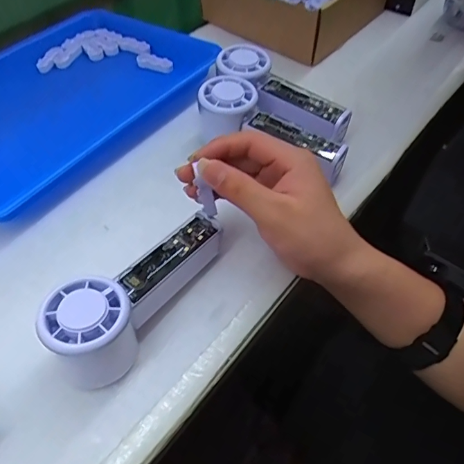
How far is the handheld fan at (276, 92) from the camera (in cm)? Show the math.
Edge pixels: (220, 51), (344, 138)
True span ≈ 15.8 cm
Apparent span = √((344 − 220)² + (138 − 51)²) = 151 px
Focal length ≈ 440 px
Distance from the camera = focal length × true span / apparent span = 440 × 15.8 / 151 = 46.0 cm
